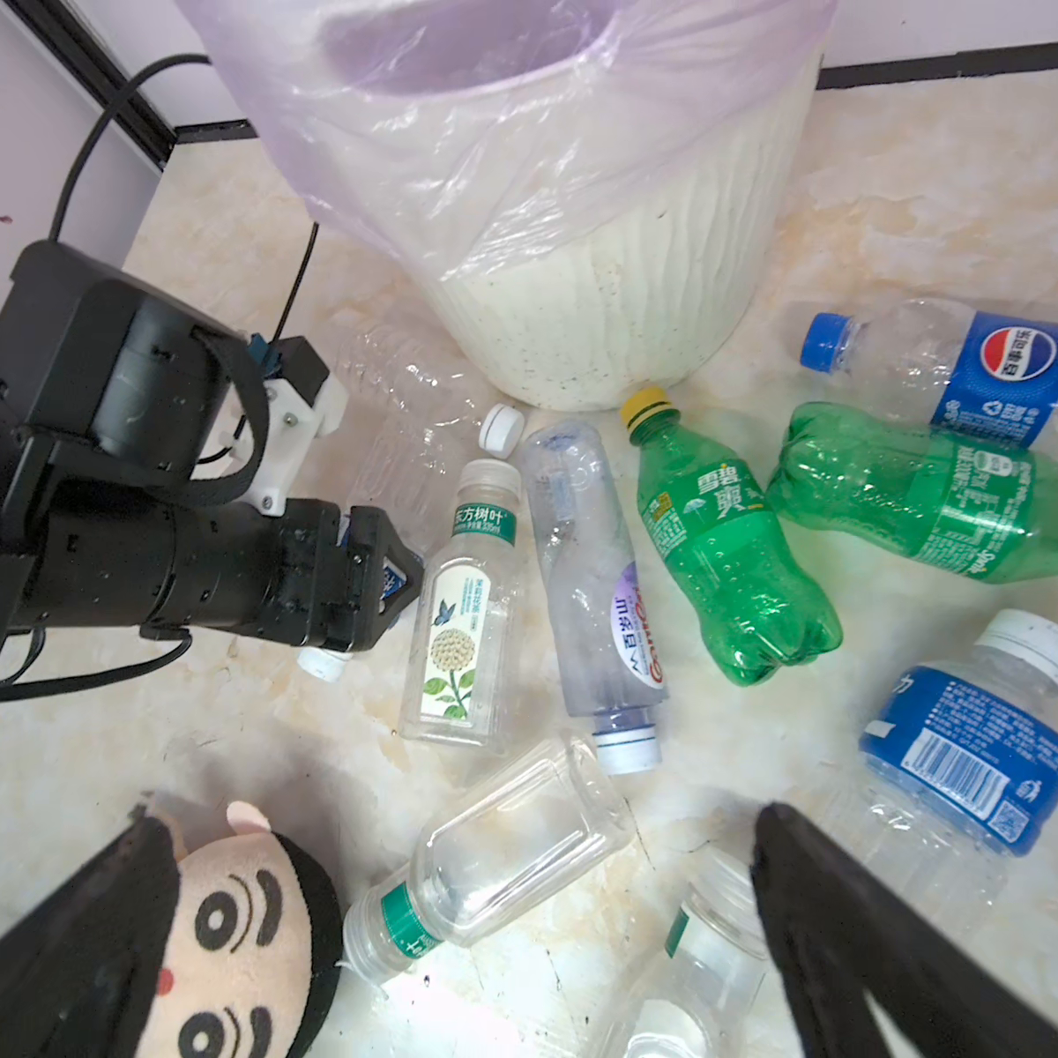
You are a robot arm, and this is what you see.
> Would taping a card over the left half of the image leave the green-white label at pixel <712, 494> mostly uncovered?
Yes
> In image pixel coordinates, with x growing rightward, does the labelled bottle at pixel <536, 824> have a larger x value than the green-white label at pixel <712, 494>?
No
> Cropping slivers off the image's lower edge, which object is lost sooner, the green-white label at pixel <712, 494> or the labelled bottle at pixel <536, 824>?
The labelled bottle
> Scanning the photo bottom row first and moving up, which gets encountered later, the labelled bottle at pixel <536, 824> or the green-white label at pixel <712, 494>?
The green-white label
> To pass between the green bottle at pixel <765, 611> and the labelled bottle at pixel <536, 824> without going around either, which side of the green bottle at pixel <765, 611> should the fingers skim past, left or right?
Left
